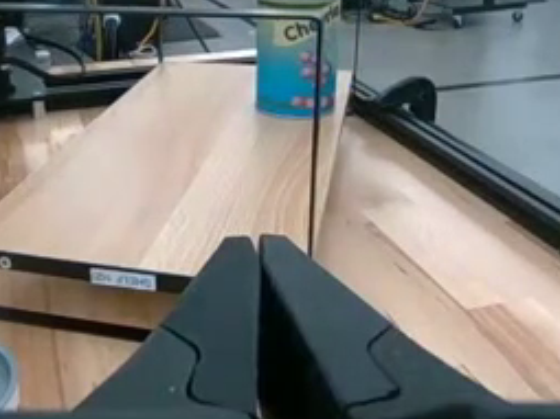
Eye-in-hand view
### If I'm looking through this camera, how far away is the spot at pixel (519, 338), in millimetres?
approximately 410 mm

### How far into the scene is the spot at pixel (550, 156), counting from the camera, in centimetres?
approximately 269.4 cm

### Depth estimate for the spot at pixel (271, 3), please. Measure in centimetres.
approximately 56.8 cm

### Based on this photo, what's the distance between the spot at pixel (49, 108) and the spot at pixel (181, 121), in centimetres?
approximately 21.8 cm

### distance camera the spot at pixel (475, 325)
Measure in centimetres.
approximately 42.2 cm

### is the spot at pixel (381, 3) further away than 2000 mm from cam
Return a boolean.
true

